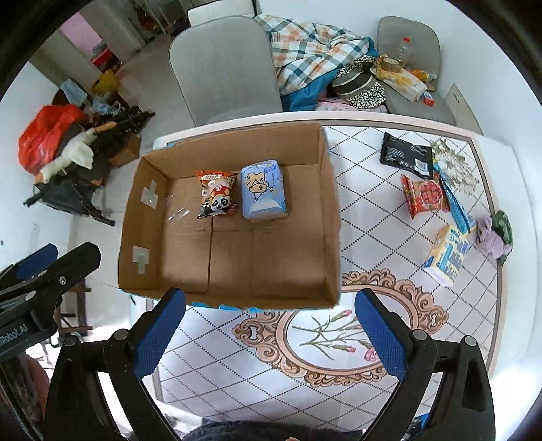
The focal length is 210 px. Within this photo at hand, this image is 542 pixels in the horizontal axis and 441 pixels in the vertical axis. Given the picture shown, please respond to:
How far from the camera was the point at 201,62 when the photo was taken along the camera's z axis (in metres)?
0.56

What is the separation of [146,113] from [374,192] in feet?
6.60

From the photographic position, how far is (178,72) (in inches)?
22.61

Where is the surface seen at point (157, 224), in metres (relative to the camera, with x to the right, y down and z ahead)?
(-0.226, -0.012, 0.379)

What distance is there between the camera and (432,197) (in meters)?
0.29

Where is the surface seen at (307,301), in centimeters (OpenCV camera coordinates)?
(5.4, 10.0, 27.8)

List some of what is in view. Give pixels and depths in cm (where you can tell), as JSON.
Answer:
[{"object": "red snack bag", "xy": [426, 195], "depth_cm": 29.6}, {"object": "orange panda snack bag", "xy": [217, 197], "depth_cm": 34.2}, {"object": "yellow-blue pack", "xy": [447, 253], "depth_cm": 25.1}, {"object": "blue tissue pack", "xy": [263, 190], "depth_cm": 33.6}, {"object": "purple cloth", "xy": [493, 237]}, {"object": "open cardboard box", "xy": [330, 217]}]

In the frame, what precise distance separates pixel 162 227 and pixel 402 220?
470mm

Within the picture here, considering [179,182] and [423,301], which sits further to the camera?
[179,182]

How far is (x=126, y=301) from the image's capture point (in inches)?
46.36

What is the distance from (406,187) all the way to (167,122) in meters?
1.85

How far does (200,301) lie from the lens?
0.25 metres

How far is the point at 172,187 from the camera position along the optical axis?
412 millimetres

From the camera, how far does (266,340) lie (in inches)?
12.71

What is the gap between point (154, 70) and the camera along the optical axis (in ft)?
6.13

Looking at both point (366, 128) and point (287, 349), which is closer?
point (287, 349)

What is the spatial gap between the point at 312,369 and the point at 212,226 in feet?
1.03

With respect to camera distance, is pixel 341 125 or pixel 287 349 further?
pixel 341 125
